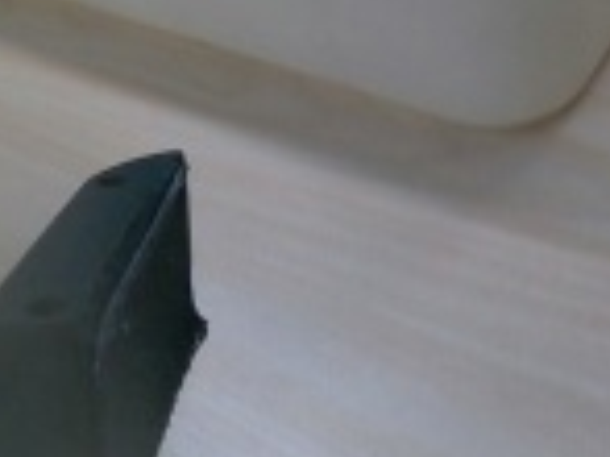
> Could you estimate how far the point at (151,76) is from the camera (cm)?
27.4
> I wonder if the point at (72,147) is further away from the camera than the point at (246,321). Answer yes or no.
Yes
> What's the depth to the point at (437,155) (cm)?
22.4
> Is it more than 42cm from the camera to the point at (263,371)? Answer yes or no.
No
> camera to the point at (412,68) distance pls
Measure in cm.
21.4
> Quick one: depth of the point at (441,375) (cm)?
18.8
> What distance is there between the point at (437,155) and the point at (263,371) (cm)?
6.9
> The point at (246,321) and the point at (151,76): distance (cm)?
9.9
